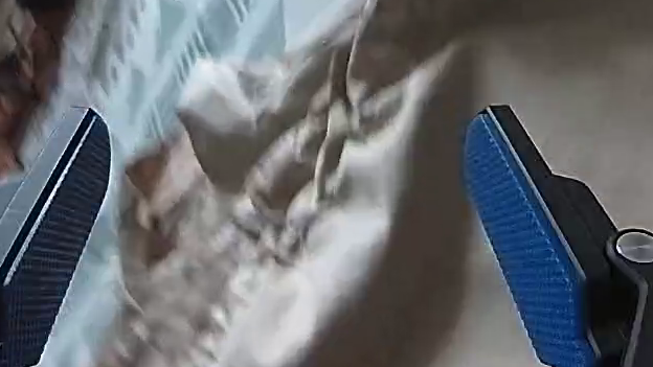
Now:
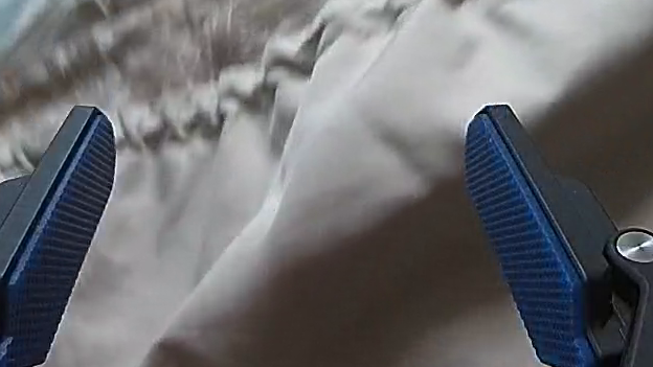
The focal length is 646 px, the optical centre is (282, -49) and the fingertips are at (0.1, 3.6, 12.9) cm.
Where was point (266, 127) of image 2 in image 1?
out of view
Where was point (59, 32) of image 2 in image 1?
[119, 332]
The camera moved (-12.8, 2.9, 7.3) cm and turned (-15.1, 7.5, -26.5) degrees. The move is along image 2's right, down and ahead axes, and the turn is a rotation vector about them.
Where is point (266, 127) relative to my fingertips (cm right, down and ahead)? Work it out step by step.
In image 1: out of view, so can't triangulate
Depth ≈ 23.1 cm
Right of the camera ≈ -0.6 cm
Down from the camera ≈ 6.5 cm
Offset = (right, down, depth) - fingertips = (-0.6, 6.5, 23.1) - (0.1, 3.6, 12.9) = (-0.7, 2.9, 10.2) cm
Between the fingers? no
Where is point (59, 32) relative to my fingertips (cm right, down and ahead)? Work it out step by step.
In image 1: (119, 332)
Lens distortion: too large to triangulate
Depth ≈ 33.3 cm
Right of the camera ≈ -12.1 cm
Down from the camera ≈ 4.4 cm
Offset = (right, down, depth) - fingertips = (-12.1, 4.4, 33.3) - (0.1, 3.6, 12.9) = (-12.2, 0.8, 20.4) cm
Between the fingers? no
